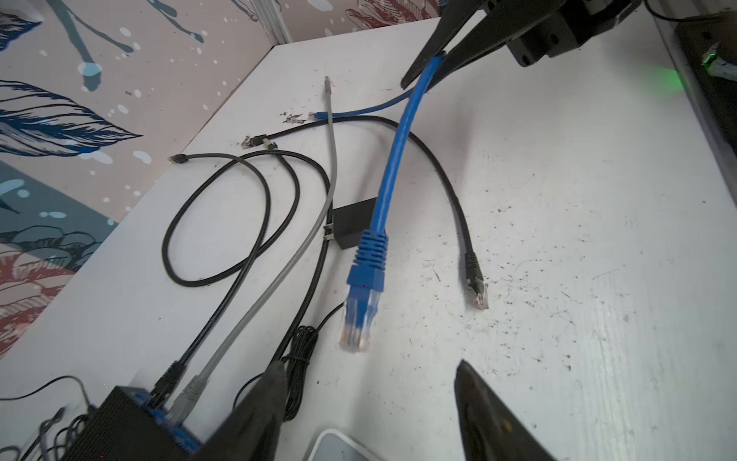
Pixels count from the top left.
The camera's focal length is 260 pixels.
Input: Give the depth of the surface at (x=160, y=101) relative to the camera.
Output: 19.4in.
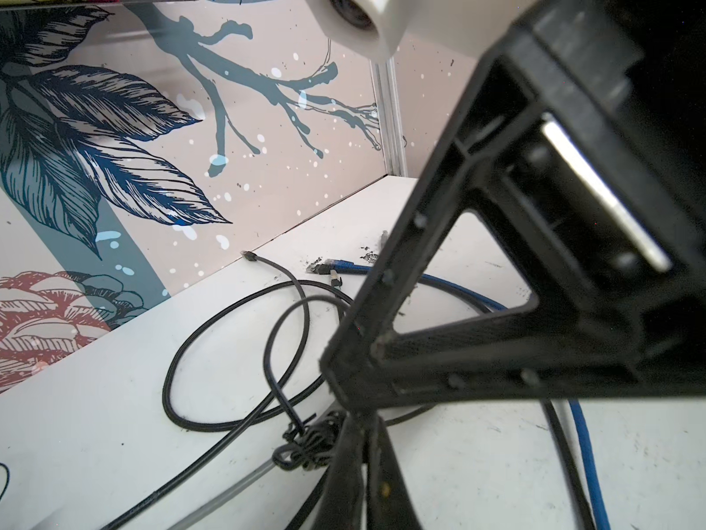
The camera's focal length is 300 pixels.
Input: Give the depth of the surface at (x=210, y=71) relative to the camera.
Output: 18.9in.
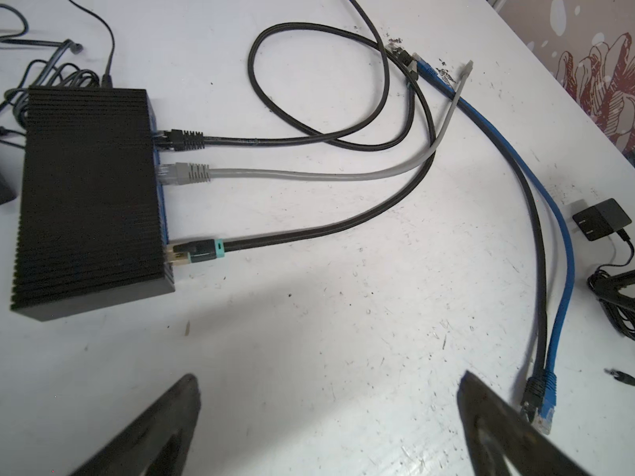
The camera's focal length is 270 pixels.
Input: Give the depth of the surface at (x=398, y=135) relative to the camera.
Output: 11.9in.
